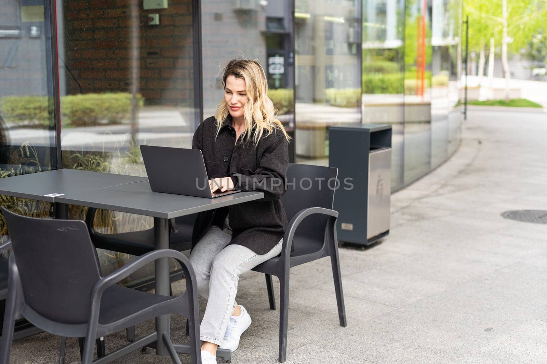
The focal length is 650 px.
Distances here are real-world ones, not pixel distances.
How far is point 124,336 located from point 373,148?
300cm

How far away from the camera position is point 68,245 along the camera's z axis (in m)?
2.41

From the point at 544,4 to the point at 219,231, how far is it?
90.0ft

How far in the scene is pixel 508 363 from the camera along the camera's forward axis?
11.4 ft

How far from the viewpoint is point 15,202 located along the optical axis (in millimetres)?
3865

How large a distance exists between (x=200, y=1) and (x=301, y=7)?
1.65m

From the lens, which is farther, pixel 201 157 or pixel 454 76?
pixel 454 76

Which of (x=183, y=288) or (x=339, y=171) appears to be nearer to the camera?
(x=183, y=288)

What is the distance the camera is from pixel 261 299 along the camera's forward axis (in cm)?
452

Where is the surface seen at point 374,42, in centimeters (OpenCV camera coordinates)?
(125, -172, 802)

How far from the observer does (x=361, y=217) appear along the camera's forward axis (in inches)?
224

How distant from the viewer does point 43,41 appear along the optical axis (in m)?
3.89

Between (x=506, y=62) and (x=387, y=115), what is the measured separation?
26294mm

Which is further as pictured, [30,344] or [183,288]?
[183,288]

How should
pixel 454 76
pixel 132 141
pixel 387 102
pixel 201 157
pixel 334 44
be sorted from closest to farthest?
1. pixel 201 157
2. pixel 132 141
3. pixel 334 44
4. pixel 387 102
5. pixel 454 76

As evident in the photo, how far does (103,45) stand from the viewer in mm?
4273

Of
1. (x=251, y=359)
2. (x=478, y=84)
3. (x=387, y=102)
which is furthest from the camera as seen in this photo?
(x=478, y=84)

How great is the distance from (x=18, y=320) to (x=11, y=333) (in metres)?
1.27

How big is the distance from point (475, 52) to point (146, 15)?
45.4 m

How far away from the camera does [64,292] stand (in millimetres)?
2479

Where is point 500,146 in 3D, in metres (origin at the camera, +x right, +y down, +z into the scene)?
(4.85, -0.76, 13.88)

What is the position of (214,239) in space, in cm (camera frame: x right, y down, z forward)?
(-33, 32, 360)

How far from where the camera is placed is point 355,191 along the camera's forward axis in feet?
18.7
